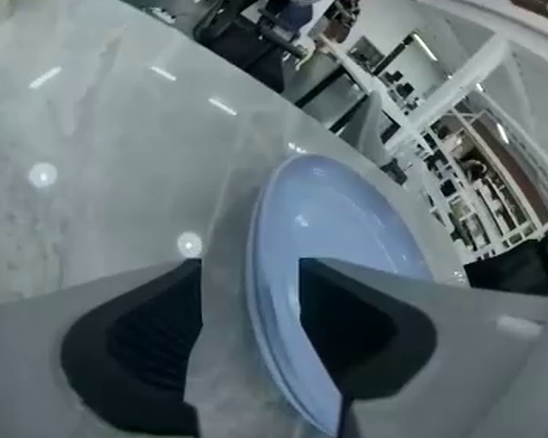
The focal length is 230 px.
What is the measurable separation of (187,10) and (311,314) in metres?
2.86

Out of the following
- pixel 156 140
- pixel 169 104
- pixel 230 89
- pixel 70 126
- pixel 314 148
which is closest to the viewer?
pixel 70 126

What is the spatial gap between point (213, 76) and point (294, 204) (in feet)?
0.65

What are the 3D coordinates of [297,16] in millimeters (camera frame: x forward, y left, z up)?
(2248, -365, 2518)

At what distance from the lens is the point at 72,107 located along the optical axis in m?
0.12

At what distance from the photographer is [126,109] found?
0.511 ft

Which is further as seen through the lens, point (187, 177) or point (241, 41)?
point (241, 41)

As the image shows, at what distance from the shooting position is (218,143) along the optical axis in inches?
8.20

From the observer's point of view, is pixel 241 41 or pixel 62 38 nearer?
pixel 62 38

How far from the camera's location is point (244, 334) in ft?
0.51

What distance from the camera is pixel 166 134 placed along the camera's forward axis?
17.5cm

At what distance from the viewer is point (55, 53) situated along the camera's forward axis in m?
0.12

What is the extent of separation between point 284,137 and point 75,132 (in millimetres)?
230

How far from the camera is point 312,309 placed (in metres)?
0.10

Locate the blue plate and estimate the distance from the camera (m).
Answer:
[337,221], 0.215 m

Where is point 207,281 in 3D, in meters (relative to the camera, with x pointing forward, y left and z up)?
(0.153, 0.042, -0.042)

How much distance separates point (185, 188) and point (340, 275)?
0.13 meters

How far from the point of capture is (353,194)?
9.95 inches
